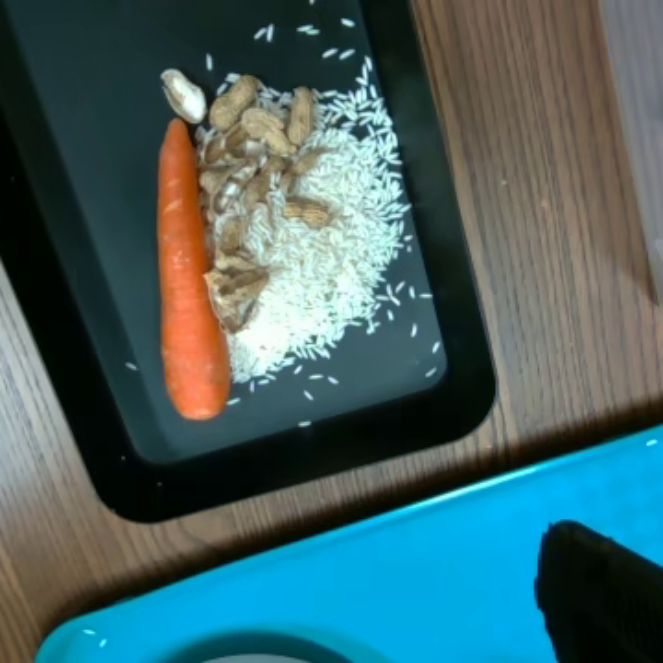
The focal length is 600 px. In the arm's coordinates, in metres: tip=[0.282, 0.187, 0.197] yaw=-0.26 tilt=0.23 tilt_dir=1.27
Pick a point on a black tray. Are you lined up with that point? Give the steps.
Black tray: pixel (43, 67)
Spot straight below the gripper: (251, 319)
Offset right in the picture ≈ -0.094 m
Offset up in the picture ≈ 0.109 m
Picture right, in the arm's axes = (cos(yaw), sin(yaw)) = (cos(-0.26), sin(-0.26)) = (0.966, -0.257)
Picture up, in the arm's axes = (-sin(yaw), cos(yaw)) = (0.257, 0.966)
Move = offset right * picture right + offset up * picture up = -0.094 * (0.966, -0.257) + 0.109 * (0.257, 0.966) = (-0.063, 0.129) m
New position = tip + move = (0.282, 0.187) + (-0.063, 0.129) = (0.219, 0.316) m
Distance to move = sqrt((-0.063)^2 + 0.129^2) = 0.144 m
Lined up (within 0.02 m)? 0.144 >= 0.02, so no
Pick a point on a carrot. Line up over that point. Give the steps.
Carrot: pixel (194, 350)
Spot straight below the gripper: (251, 319)
Offset right in the picture ≈ -0.025 m
Offset up in the picture ≈ -0.014 m
Picture right, in the arm's axes = (cos(yaw), sin(yaw)) = (cos(-0.26), sin(-0.26)) = (0.966, -0.257)
Picture up, in the arm's axes = (-sin(yaw), cos(yaw)) = (0.257, 0.966)
Move = offset right * picture right + offset up * picture up = -0.025 * (0.966, -0.257) + (-0.014) * (0.257, 0.966) = (-0.028, -0.007) m
New position = tip + move = (0.282, 0.187) + (-0.028, -0.007) = (0.254, 0.180) m
Distance to move = sqrt((-0.028)^2 + (-0.007)^2) = 0.029 m
Lined up before the move (within 0.02 m)? 0.029 >= 0.02, so no
